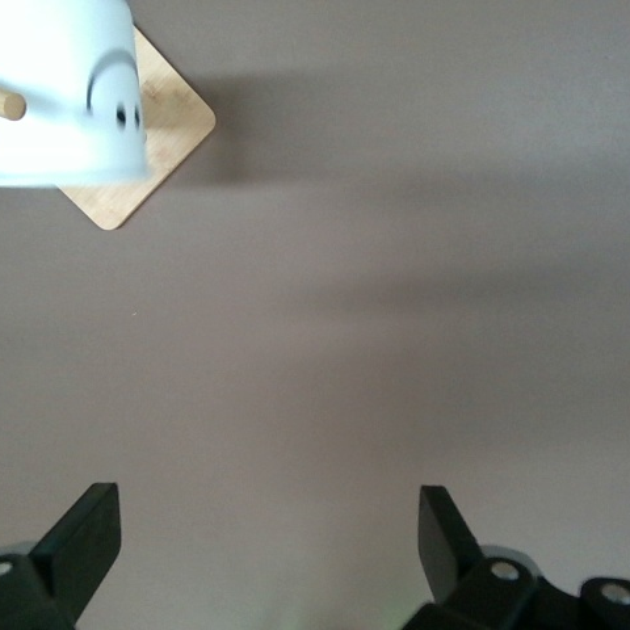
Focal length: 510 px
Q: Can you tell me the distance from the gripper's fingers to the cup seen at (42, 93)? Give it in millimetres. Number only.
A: 196
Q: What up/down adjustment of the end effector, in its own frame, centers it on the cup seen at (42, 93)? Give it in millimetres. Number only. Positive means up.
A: 154
